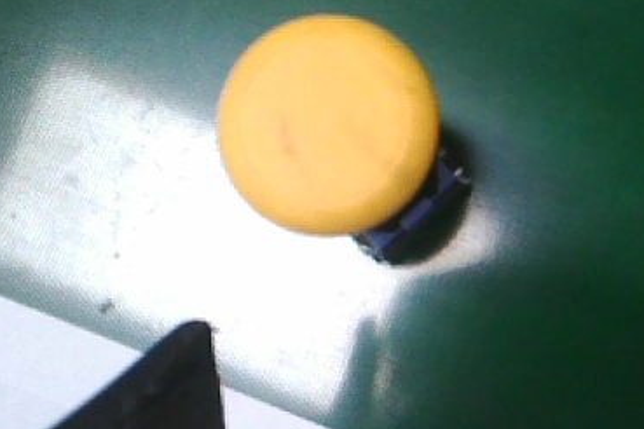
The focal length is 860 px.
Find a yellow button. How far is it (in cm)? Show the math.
Pixel: (327, 119)
Edges: (219, 123), (438, 123)
Size in pixels = 438 - 219 = 219 px
Physical size ≈ 3.8 cm
Depth = focal length * physical size / size in pixels = 860 * 3.8 / 219 = 14.9 cm
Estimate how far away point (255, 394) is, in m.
0.212
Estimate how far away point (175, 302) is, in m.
0.216
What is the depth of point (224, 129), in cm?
15.0
